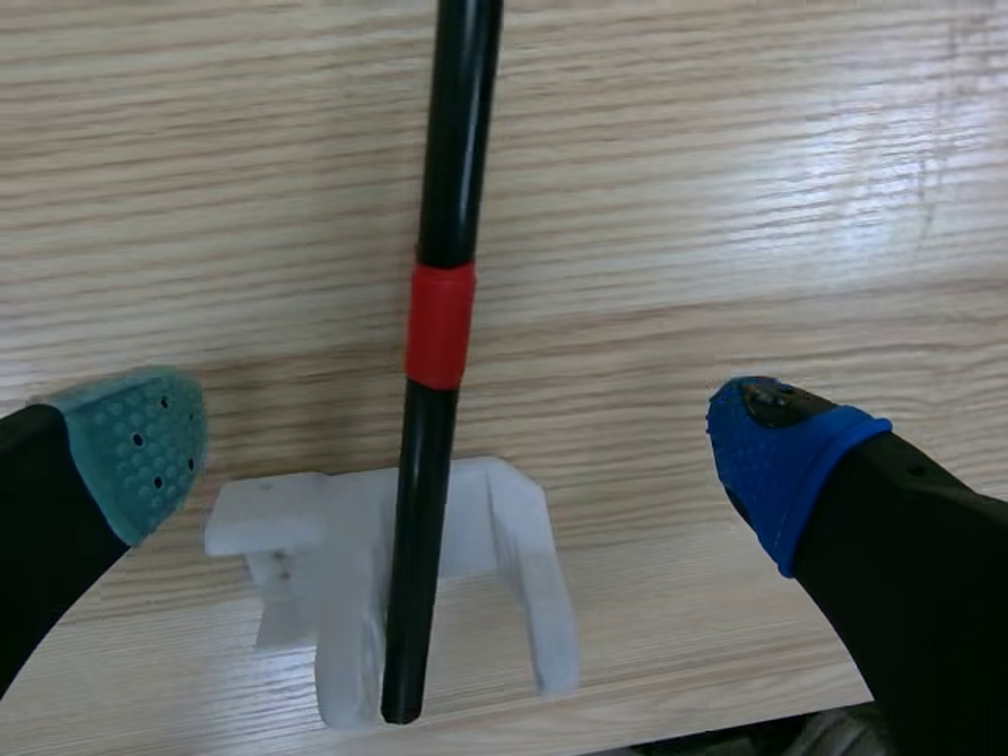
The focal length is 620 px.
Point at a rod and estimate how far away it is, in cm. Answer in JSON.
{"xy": [466, 40], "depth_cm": 10.9}
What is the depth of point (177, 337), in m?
0.15
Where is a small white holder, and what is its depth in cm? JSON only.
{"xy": [309, 531], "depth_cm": 15.7}
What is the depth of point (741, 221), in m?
0.16
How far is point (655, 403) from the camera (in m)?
0.18
